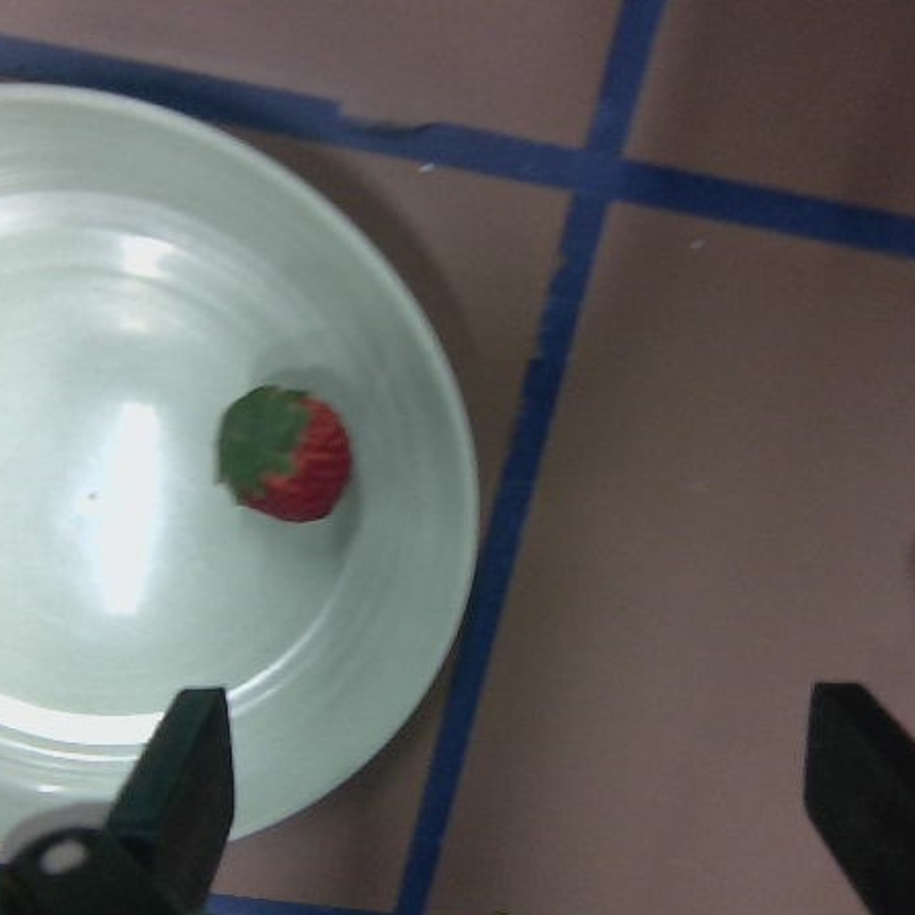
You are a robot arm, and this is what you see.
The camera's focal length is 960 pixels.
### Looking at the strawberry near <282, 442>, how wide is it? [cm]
3.1 centimeters

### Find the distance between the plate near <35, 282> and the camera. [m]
0.227 meters

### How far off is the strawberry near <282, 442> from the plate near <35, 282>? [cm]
7.2 centimeters

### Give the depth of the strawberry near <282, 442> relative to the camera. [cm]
21.8 centimeters

